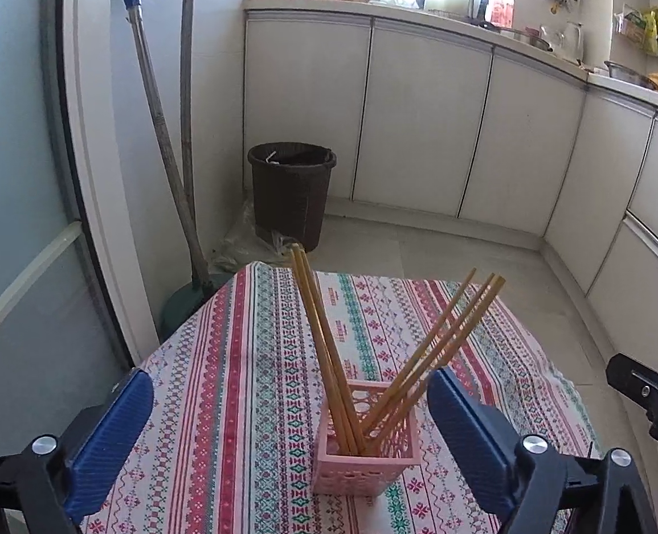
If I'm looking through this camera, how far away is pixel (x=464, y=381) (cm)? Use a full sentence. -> In this image, the depth of pixel (x=464, y=381) is roughly 40.8 cm.
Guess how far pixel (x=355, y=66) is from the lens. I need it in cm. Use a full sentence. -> As far as I can tell, pixel (x=355, y=66) is 98.6 cm from the camera.
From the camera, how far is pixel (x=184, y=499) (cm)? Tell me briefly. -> The picture puts pixel (x=184, y=499) at a depth of 25.5 cm.
